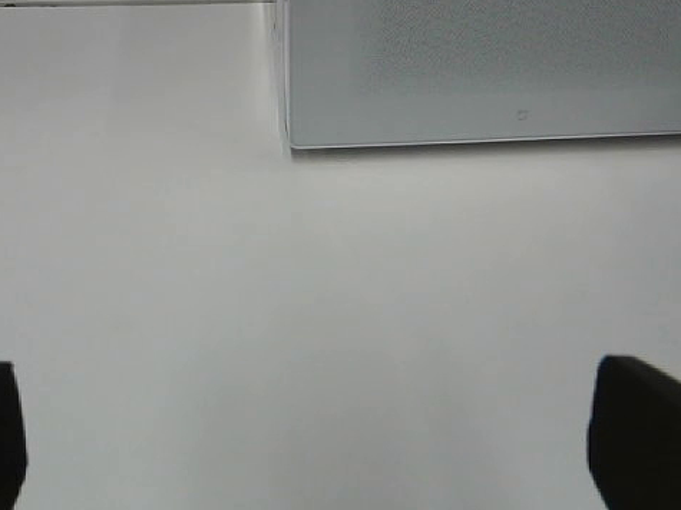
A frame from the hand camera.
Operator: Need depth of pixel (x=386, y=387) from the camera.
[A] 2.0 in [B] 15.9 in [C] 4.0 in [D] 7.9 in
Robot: B
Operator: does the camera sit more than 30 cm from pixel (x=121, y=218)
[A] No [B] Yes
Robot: B
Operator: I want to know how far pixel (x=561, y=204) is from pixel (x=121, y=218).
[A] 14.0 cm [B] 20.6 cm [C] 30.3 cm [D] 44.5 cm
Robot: C
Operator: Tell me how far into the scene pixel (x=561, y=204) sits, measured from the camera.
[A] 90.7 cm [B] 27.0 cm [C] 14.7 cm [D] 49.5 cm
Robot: D
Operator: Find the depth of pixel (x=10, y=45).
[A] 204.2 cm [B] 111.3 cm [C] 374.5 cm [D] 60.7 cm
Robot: D
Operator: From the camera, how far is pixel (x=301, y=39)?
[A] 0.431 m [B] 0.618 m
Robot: A
